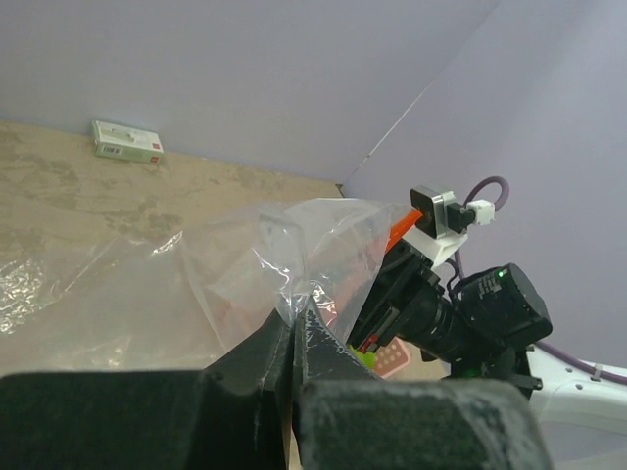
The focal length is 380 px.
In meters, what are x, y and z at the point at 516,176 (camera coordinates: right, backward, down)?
(0.414, -0.791, -0.129)

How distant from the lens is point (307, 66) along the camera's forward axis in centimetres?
76.0

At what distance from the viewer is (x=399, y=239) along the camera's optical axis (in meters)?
0.325

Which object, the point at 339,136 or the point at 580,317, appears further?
the point at 339,136

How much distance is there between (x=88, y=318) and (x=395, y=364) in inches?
18.95

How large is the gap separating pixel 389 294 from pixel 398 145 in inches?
30.06

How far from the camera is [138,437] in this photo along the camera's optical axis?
0.029 m

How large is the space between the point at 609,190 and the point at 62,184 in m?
0.918

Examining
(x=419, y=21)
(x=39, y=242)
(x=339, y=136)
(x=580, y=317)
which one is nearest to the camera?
(x=39, y=242)

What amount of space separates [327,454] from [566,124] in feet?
2.882

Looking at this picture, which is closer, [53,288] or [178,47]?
[53,288]

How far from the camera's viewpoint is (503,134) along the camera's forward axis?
0.815m

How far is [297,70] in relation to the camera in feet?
2.488

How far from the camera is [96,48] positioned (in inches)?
22.57

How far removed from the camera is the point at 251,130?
82.9cm

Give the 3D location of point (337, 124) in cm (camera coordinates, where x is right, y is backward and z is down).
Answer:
(4.7, -93.1, -27.8)

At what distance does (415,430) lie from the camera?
1.17 inches
